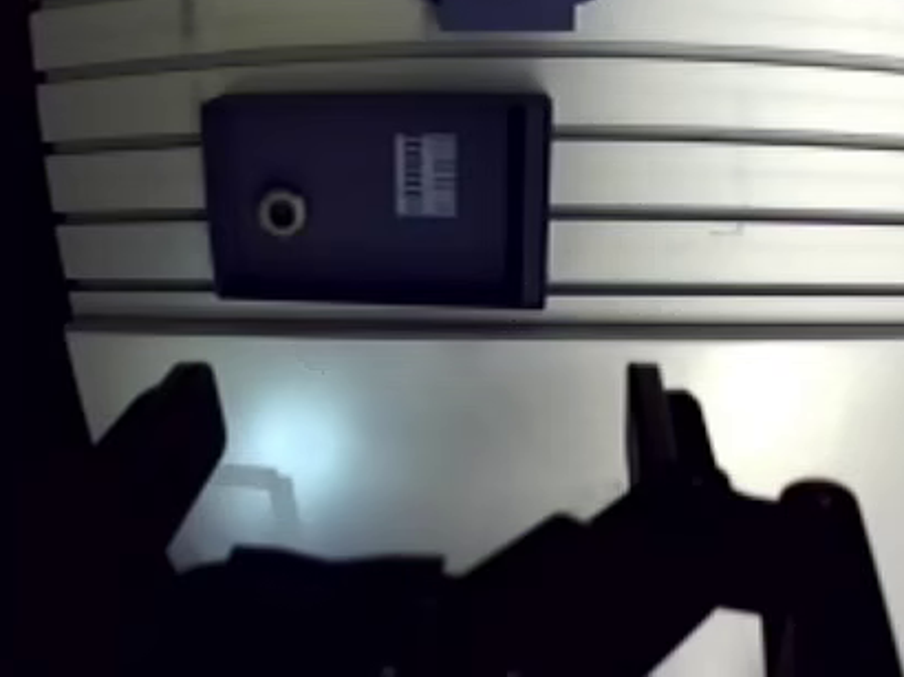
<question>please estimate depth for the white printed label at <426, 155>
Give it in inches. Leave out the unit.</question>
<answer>19.6</answer>
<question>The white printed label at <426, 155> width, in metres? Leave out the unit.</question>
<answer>0.038</answer>
